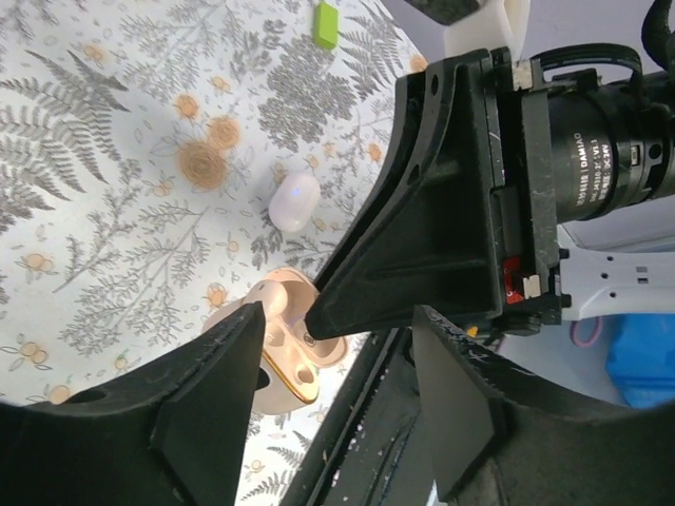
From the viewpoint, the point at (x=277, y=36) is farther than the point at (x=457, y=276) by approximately 304mm.
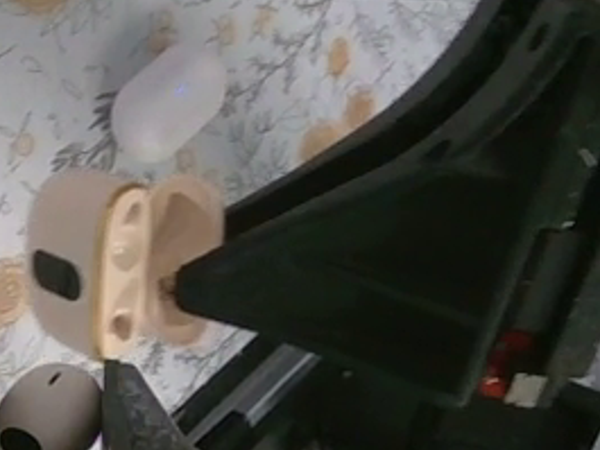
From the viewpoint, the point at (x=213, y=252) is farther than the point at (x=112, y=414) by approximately 149mm.
